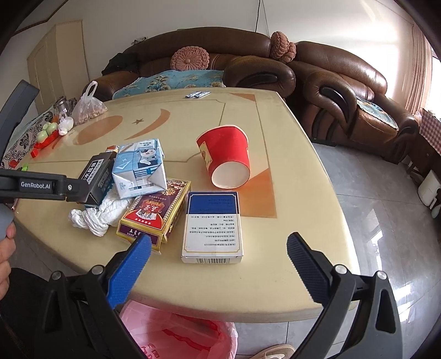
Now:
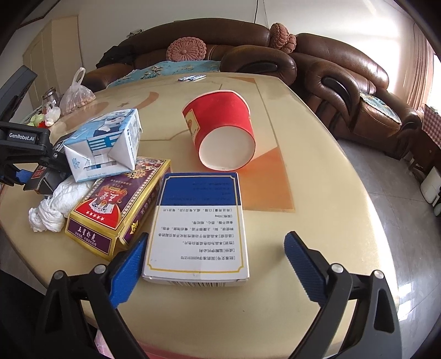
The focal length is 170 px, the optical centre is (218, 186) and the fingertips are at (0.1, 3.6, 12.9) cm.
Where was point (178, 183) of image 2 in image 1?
[199, 199]
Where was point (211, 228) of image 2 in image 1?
[221, 227]
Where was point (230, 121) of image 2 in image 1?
[233, 156]
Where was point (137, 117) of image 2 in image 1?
[160, 146]
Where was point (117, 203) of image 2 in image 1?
[158, 212]
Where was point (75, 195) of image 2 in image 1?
[119, 207]
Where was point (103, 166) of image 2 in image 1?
[143, 187]
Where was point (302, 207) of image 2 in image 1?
[283, 215]
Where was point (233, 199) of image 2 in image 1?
[234, 209]
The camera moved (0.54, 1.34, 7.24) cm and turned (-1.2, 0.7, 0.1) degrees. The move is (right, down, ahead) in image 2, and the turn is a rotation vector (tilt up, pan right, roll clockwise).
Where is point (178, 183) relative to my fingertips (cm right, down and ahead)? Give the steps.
Same point in image 1: (199, 199)
Lens distortion: small
Without the rotation = (199, 199) rotated by (1.2, -0.7, -0.1) degrees = (197, 195)
Disparity in x = 197 − 178 = 19 px
Pixels from centre = 197 − 218 = -21 px
Depth = (focal length × move right − pixels from centre × move ahead) / disparity = (170 × 0.54 − (-21) × 7.24) / 19 = (91.8 − (-152.04)) / 19 = 243.84 / 19 = 12.8 cm
Right of the camera = (x − centre x) × depth / focal length = (178 − 218) × 12.8 / 170 = -3.0 cm
Down from the camera = (y − centre y) × depth / focal length = (183 − 186) × 12.8 / 170 = -0.2 cm
Offset = (right, down, depth) − fingertips = (-3.0, -0.2, 12.8) − (0.1, 3.6, 12.9) = (-3.1, -3.8, -0.1) cm
If I closed now, would that point be between the fingertips? no
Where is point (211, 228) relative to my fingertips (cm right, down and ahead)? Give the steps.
Same point in image 1: (221, 227)
Lens distortion: small
Without the rotation = (221, 227) rotated by (1.2, -0.7, -0.1) degrees = (219, 223)
Disparity in x = 219 − 211 = 8 px, too small to triangulate
Depth by eye ≈ 10.2 cm
Right of the camera = (x − centre x) × depth / focal length = (211 − 218) × 10.2 / 170 = -0.4 cm
Down from the camera = (y − centre y) × depth / focal length = (228 − 186) × 10.2 / 170 = 2.5 cm
Offset = (right, down, depth) − fingertips = (-0.4, 2.5, 10.2) − (0.1, 3.6, 12.9) = (-0.5, -1.1, -2.7) cm
If I closed now, would that point be between the fingertips? maybe
